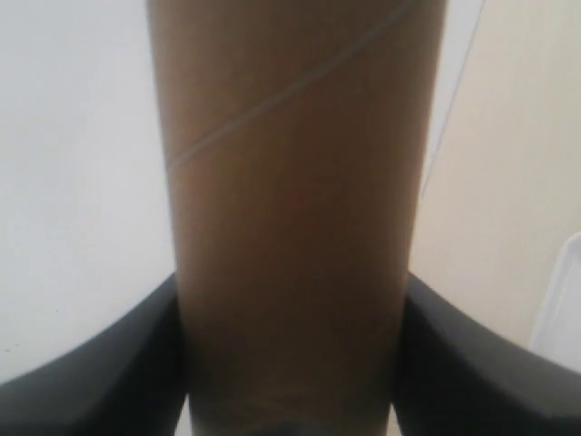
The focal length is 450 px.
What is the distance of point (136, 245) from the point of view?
24.32 inches

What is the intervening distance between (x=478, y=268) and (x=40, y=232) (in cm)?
55.5

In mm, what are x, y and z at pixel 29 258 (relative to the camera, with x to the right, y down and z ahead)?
(-328, 77, 571)

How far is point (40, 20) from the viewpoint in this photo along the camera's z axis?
1.801 feet

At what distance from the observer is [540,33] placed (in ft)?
2.054

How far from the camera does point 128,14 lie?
58.4 centimetres

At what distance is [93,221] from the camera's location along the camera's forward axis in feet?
1.946

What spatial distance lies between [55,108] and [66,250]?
0.181m

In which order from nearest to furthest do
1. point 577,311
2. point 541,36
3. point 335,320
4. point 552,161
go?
point 335,320, point 577,311, point 552,161, point 541,36

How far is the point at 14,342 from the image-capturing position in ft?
1.890

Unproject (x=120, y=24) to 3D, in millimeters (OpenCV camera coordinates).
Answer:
(-217, -224, 582)

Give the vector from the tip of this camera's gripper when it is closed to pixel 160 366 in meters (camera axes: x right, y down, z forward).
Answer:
(-0.027, 0.001, -0.031)

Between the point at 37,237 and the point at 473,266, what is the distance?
0.554m

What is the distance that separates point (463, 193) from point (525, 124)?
11.6 centimetres

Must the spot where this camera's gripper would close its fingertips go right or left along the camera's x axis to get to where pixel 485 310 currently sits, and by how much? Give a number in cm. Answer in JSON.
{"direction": "right", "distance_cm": 23.3}

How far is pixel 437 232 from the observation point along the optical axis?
24.90 inches

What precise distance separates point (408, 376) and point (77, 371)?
0.052m

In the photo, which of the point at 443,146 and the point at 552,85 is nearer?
the point at 552,85

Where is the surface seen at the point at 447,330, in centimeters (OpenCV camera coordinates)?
(3.0, 2.5, 8.4)

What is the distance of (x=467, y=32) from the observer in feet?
2.312

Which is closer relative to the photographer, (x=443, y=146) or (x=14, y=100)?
(x=14, y=100)

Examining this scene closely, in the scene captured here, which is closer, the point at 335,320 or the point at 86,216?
the point at 335,320

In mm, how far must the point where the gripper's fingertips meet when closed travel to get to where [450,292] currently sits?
514

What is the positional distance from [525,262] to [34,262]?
60.0cm

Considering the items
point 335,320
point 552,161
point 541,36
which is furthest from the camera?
point 541,36

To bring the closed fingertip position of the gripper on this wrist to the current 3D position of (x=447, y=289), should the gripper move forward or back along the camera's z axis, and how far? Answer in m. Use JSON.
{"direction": "forward", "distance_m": 0.467}

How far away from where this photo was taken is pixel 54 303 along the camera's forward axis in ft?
1.924
